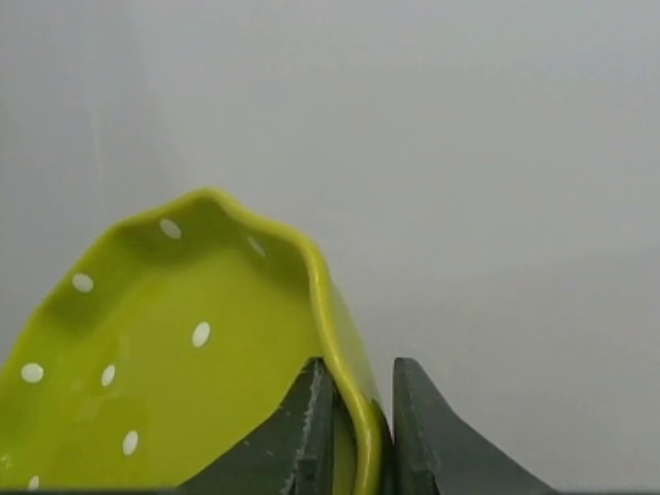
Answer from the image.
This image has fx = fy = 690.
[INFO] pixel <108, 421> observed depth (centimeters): 21.3
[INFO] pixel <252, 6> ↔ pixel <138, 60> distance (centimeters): 14.7
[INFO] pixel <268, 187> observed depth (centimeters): 64.0
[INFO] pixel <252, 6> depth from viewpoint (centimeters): 60.9
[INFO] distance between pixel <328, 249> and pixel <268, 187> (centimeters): 8.1
